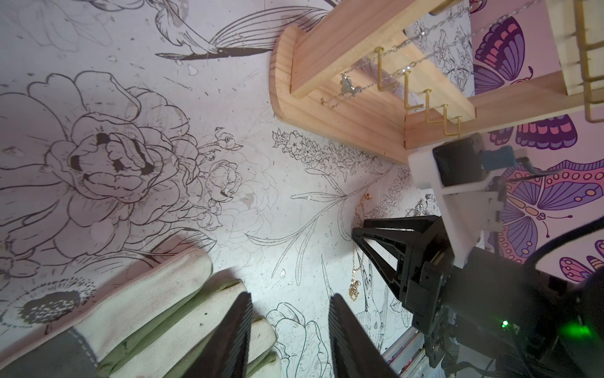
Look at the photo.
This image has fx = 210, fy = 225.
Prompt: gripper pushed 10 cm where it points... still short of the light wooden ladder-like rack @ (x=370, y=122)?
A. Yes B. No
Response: A.

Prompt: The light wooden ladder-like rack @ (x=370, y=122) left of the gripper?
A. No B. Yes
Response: A.

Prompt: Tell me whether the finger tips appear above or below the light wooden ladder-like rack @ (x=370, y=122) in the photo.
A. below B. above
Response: A.

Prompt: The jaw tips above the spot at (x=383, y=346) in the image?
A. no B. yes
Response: B.

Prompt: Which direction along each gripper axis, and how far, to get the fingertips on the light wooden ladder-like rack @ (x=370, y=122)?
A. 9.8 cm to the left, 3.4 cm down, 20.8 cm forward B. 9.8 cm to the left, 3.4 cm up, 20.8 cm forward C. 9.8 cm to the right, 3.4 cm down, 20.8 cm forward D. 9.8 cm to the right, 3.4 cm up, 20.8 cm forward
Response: D.

